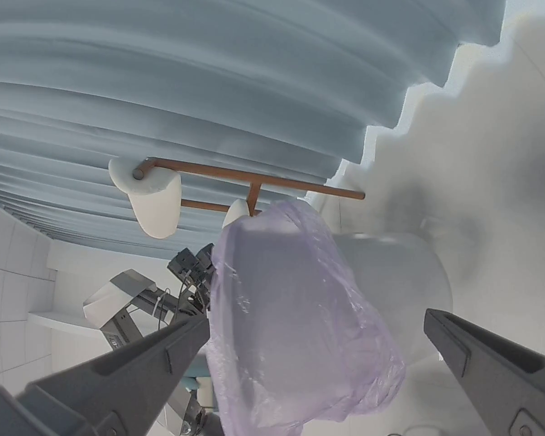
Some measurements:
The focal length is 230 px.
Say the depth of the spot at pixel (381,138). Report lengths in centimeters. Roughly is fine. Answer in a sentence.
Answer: It's roughly 72 cm from the lens.
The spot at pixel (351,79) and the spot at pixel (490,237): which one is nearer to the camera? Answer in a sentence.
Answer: I'd say the spot at pixel (490,237).
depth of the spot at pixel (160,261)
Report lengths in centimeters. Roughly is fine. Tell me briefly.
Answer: Roughly 298 cm from the viewpoint.
